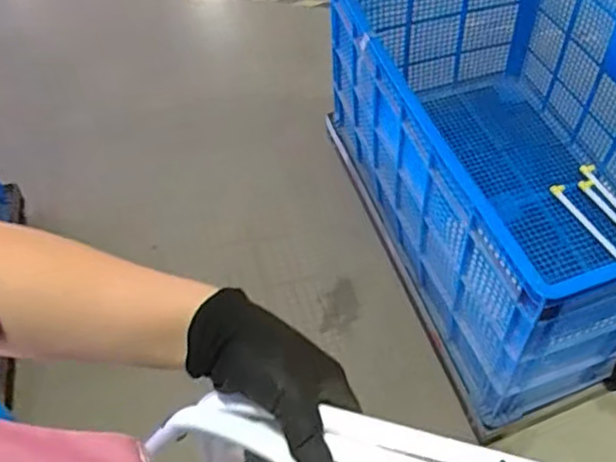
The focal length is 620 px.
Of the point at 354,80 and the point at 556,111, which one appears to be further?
the point at 556,111

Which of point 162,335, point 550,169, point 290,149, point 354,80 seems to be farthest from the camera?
point 290,149

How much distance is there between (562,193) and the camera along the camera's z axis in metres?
1.71

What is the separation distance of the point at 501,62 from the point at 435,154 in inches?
41.63

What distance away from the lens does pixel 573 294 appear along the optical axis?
0.90m

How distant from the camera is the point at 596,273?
2.946ft

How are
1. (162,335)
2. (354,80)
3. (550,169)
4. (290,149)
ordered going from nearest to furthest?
(162,335) → (354,80) → (550,169) → (290,149)

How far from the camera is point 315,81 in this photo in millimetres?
2557

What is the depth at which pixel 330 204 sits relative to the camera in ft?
6.31

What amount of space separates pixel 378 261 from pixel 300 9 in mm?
1375

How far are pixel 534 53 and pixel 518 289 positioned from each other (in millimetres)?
1188

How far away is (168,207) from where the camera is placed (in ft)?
8.86

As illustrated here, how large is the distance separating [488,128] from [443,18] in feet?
1.29

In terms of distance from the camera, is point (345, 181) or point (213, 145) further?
point (213, 145)

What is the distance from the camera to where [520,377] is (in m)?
1.18

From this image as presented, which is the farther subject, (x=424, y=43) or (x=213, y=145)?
(x=213, y=145)

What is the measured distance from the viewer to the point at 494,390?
1267mm

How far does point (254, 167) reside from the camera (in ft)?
8.85

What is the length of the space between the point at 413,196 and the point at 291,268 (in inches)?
23.86

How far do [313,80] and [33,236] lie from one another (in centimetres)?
221.8

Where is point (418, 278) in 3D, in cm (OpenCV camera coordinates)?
(27.8, 12.1, 154.9)

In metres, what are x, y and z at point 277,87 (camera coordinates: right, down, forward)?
(-0.131, -0.628, 2.696)

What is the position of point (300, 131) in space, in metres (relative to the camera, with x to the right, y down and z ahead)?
(-0.030, -0.427, 2.660)
